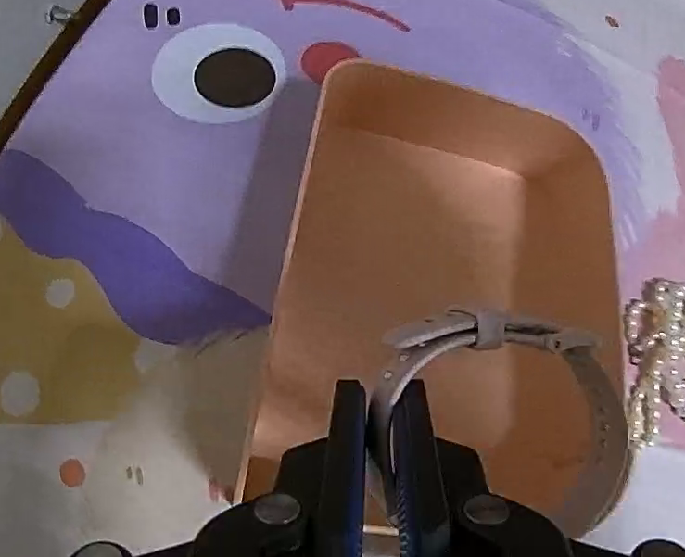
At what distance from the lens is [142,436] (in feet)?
0.638

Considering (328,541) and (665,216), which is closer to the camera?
(328,541)

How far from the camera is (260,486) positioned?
0.192 meters

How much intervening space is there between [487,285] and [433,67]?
0.128 m

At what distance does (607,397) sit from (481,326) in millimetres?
42

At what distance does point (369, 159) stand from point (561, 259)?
0.098 m

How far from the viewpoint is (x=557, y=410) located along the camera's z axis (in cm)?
21.6

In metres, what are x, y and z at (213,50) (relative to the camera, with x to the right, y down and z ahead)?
(-0.066, -0.114, 0.268)

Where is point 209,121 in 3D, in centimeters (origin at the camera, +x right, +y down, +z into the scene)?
(-6.2, -7.1, 25.1)

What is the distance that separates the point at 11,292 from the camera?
0.203 metres

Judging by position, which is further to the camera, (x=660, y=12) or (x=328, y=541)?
(x=660, y=12)

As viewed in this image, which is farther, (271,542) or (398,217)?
(398,217)

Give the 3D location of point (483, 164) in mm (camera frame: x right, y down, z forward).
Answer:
(68, -55, 268)

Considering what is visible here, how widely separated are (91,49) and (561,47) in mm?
278

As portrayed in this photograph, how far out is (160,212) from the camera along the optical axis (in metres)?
0.229

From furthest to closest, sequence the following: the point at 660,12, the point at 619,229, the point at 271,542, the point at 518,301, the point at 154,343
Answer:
1. the point at 660,12
2. the point at 619,229
3. the point at 518,301
4. the point at 154,343
5. the point at 271,542

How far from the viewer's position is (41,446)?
0.606ft

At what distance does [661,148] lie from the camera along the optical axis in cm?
30.8

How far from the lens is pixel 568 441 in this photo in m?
0.206

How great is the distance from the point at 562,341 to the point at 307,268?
117 mm

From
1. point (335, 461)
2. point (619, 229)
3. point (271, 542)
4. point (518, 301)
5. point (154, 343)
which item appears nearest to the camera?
point (271, 542)

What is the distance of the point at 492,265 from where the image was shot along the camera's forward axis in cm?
24.7

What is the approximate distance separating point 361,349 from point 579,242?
0.349ft
